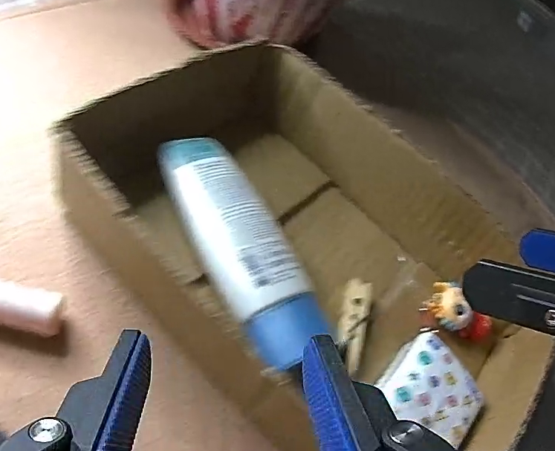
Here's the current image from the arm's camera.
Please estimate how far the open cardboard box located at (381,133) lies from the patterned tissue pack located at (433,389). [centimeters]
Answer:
15.7 cm
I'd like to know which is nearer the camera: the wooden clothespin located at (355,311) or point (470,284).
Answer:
point (470,284)
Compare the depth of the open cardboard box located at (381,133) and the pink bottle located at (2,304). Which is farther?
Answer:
the open cardboard box
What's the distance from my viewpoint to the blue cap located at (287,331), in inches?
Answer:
8.2 in
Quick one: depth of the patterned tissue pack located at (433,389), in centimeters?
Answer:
20.7 cm
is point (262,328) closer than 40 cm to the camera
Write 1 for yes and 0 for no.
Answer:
1
